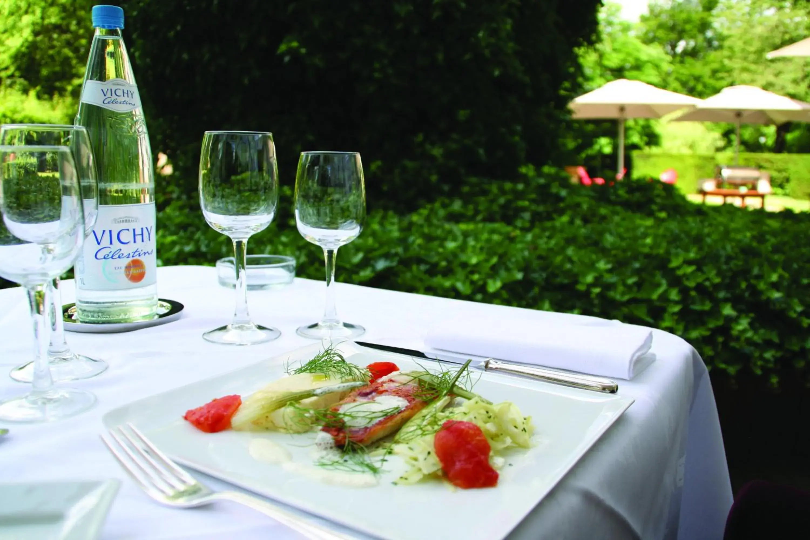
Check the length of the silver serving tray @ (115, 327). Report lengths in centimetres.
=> Taking its longest dimension, the silver serving tray @ (115, 327) measures about 11.5cm.
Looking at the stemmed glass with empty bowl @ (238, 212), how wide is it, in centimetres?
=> The width across the stemmed glass with empty bowl @ (238, 212) works out to 6.2cm.
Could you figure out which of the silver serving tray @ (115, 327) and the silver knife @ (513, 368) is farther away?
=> Ranking the silver serving tray @ (115, 327) and the silver knife @ (513, 368) by depth, the farther comes out as the silver serving tray.
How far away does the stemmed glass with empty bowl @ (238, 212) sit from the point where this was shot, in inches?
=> The z-distance from the camera to the stemmed glass with empty bowl @ (238, 212) is 35.7in.
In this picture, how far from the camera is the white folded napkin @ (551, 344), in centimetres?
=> Relative to the camera, the white folded napkin @ (551, 344) sits at a depth of 85.2cm.
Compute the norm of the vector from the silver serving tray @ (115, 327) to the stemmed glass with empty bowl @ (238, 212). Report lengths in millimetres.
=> A straight line from the silver serving tray @ (115, 327) to the stemmed glass with empty bowl @ (238, 212) would be 179mm long.
